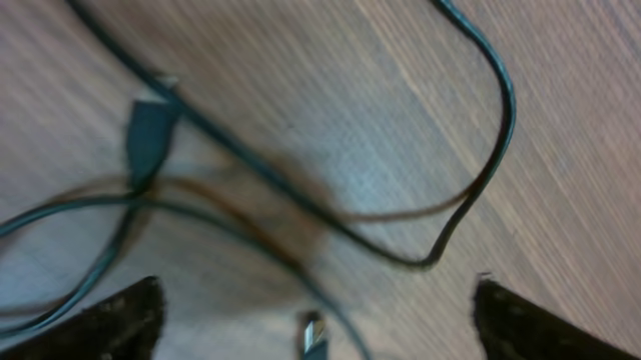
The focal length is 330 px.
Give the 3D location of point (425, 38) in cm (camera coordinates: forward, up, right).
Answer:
(16.5, 7.2, 5.3)

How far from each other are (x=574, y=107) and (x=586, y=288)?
0.391 ft

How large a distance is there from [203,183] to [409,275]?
11.7cm

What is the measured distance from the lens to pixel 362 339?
0.174 m

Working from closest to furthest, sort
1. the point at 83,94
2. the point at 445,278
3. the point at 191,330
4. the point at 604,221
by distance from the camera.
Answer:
1. the point at 83,94
2. the point at 191,330
3. the point at 445,278
4. the point at 604,221

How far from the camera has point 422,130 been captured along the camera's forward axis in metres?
0.170

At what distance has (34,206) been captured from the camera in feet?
0.425

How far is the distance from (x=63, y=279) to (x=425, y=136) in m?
0.178

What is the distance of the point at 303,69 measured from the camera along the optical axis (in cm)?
15.1

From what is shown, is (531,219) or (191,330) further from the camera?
(531,219)

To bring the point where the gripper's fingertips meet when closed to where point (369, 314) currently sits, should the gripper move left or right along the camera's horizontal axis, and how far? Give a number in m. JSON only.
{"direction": "right", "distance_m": 0.026}

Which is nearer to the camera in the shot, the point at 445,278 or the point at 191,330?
the point at 191,330

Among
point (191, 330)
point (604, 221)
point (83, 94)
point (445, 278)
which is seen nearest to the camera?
point (83, 94)

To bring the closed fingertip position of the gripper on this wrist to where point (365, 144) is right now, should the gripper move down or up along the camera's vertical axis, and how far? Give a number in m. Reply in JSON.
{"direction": "up", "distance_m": 0.052}

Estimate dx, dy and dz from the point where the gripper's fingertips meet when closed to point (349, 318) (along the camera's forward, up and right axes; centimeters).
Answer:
(7.5, -3.9, 1.5)

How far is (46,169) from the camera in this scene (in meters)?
0.129

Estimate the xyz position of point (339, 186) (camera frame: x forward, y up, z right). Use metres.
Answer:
(0.161, -0.003, 0.009)

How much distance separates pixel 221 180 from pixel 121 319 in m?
0.077

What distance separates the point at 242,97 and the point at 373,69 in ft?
0.211

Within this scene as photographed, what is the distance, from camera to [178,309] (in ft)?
0.486

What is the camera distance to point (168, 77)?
13.7cm

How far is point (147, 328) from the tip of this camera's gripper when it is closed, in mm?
48

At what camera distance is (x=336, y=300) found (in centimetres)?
16.7

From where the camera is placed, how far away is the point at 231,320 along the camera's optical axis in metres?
0.155

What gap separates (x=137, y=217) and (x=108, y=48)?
70 mm

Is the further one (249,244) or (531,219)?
(531,219)

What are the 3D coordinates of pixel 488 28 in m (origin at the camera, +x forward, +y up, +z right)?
(0.173, 0.082, 0.090)
